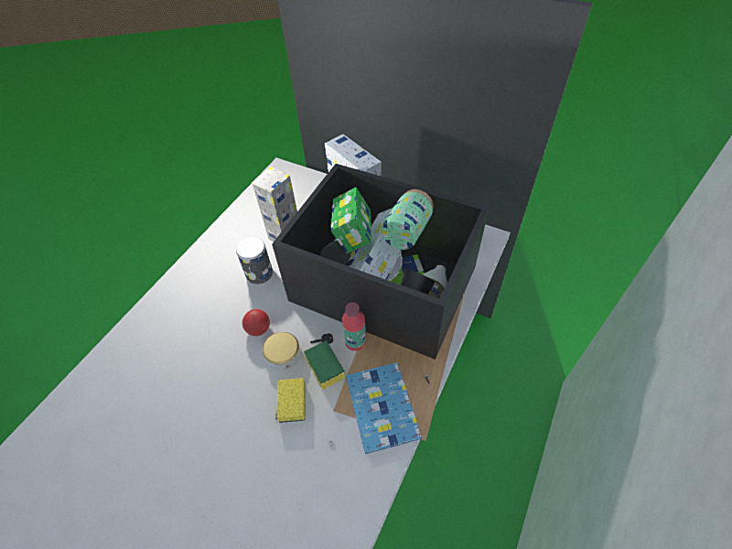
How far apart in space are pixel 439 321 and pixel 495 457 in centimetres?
88.3

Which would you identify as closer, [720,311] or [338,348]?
[720,311]

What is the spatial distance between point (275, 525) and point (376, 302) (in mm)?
475

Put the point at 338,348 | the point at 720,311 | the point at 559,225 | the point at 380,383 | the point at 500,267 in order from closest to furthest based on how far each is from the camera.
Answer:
1. the point at 720,311
2. the point at 380,383
3. the point at 338,348
4. the point at 500,267
5. the point at 559,225

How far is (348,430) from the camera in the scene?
99.8cm

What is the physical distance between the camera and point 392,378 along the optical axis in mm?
1055

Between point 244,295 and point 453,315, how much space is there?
1.757 ft

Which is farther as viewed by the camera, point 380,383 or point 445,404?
point 445,404

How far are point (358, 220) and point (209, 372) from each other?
0.492 meters

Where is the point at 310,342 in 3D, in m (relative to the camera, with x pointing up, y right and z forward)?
(-0.163, -0.133, 1.129)

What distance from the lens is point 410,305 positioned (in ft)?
3.176

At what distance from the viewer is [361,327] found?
1044mm

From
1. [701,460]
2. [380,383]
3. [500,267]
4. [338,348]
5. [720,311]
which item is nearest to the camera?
[701,460]

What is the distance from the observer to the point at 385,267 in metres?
1.101

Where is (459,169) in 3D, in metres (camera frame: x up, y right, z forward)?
(0.325, 0.291, 1.462)

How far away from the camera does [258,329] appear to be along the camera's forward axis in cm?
111.0

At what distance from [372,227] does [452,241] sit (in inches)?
8.16

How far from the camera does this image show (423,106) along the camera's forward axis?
135.8 centimetres

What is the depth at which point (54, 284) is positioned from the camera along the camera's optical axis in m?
2.145

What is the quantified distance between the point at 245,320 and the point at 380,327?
1.042ft

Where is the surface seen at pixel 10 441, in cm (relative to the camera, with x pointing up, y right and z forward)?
(-35.8, -76.2, 101.0)

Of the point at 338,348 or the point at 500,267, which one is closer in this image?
the point at 338,348

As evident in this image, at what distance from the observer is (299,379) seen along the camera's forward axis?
1.044 meters
